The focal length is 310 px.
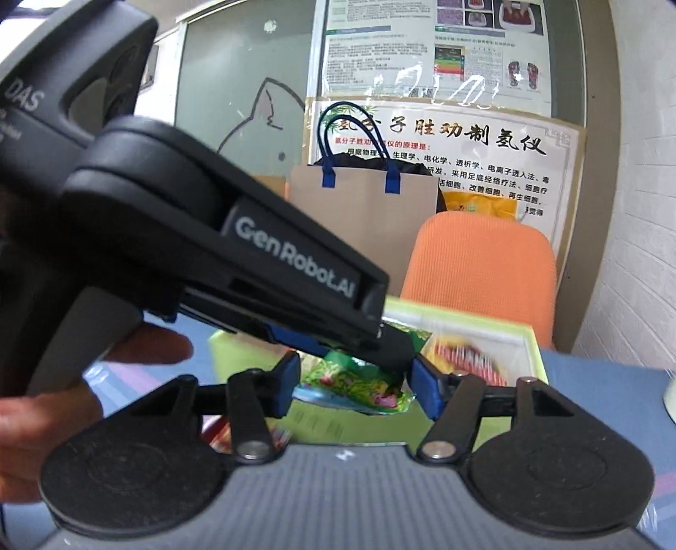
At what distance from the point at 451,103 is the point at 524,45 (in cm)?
35.6

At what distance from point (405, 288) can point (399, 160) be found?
0.439m

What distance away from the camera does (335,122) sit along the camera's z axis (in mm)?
1013

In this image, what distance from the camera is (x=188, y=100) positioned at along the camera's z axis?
1.251 m

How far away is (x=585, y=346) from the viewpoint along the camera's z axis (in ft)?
2.749

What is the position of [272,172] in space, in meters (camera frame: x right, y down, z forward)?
(-0.316, -0.451, 1.218)

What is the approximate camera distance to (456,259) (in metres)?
0.678

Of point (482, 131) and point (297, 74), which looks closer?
point (482, 131)

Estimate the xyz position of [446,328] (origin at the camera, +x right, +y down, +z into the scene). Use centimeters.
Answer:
(10.6, 5.1, 33.2)

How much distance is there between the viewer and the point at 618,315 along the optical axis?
0.653m

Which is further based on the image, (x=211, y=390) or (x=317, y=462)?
(x=211, y=390)

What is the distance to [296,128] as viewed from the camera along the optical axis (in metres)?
1.114

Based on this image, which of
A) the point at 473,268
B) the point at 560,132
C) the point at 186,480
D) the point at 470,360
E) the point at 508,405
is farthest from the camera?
the point at 560,132

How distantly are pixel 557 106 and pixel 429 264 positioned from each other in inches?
27.61

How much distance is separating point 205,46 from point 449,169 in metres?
1.325

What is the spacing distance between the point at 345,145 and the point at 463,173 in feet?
1.351

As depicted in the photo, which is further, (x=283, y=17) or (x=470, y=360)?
(x=283, y=17)

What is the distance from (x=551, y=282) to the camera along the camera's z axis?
2.013 ft

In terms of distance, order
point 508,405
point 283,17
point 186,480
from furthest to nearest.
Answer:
point 283,17
point 508,405
point 186,480

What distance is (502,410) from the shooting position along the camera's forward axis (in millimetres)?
82

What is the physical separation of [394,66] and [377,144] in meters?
0.389

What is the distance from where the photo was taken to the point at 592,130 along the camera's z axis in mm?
697

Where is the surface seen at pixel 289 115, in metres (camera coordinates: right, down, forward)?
(-0.238, -0.657, 1.106)
